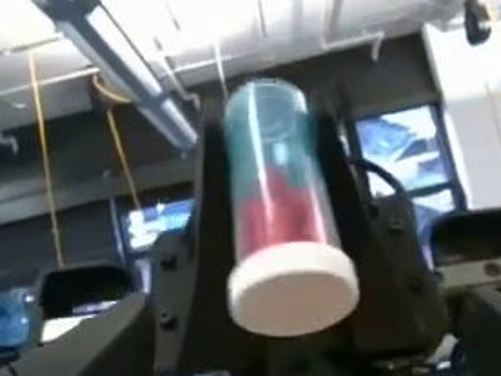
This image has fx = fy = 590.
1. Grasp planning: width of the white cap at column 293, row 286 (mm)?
27
